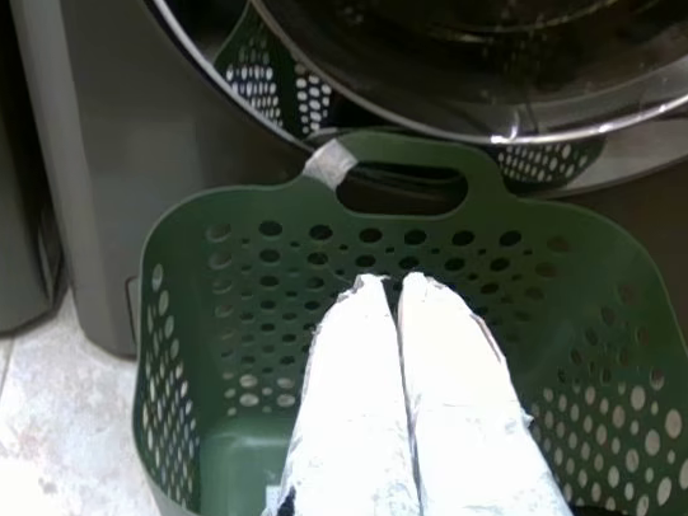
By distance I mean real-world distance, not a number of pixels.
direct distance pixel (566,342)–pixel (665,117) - 212 millimeters
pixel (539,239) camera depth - 679 millimeters
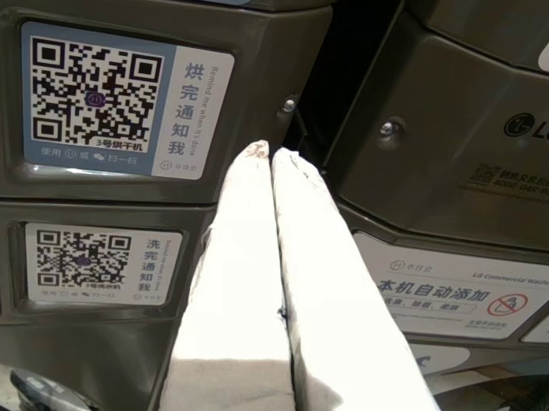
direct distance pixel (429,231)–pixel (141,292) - 212 millimeters
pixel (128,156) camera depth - 284 millimeters
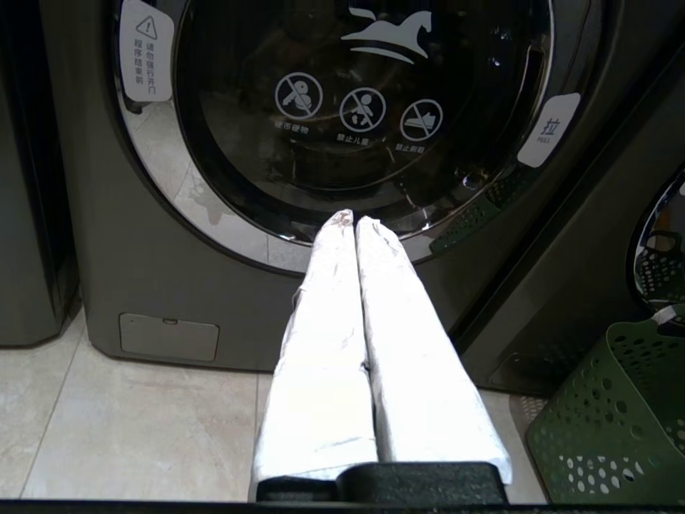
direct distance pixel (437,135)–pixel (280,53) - 215 millimeters
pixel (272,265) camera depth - 670 millimeters
